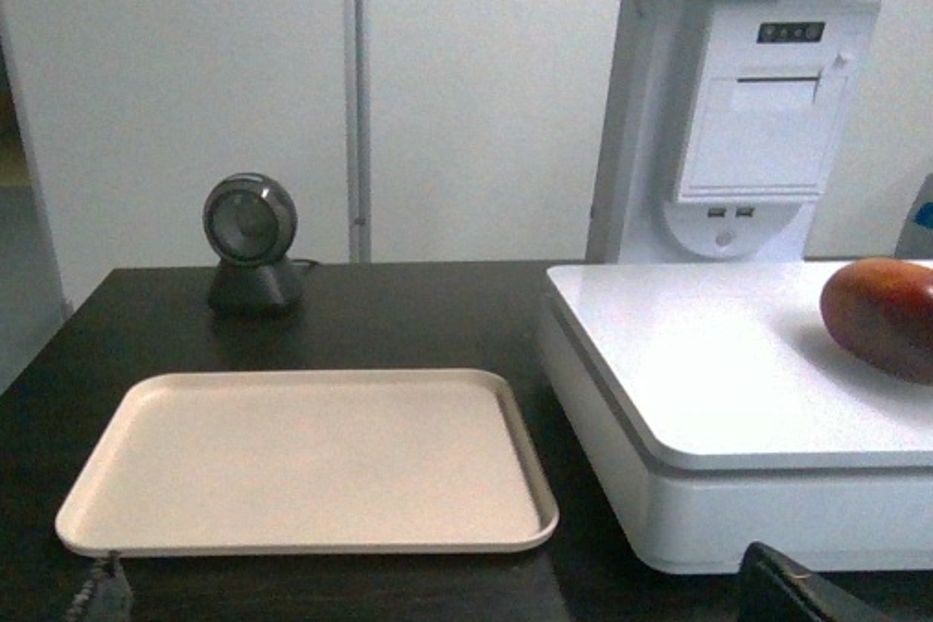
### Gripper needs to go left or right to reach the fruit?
right

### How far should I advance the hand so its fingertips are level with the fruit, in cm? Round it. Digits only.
31

